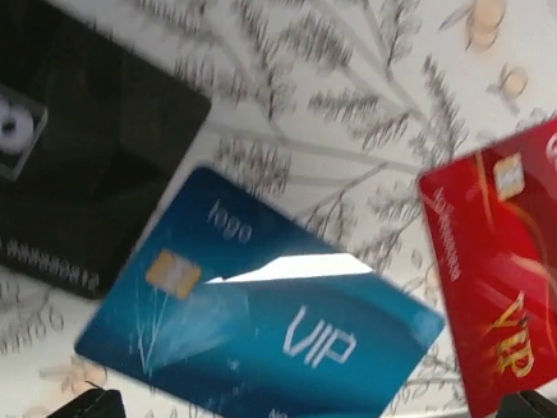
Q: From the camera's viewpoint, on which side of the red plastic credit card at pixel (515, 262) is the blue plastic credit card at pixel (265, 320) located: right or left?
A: left
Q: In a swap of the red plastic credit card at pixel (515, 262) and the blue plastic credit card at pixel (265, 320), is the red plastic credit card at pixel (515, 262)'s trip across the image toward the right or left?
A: left
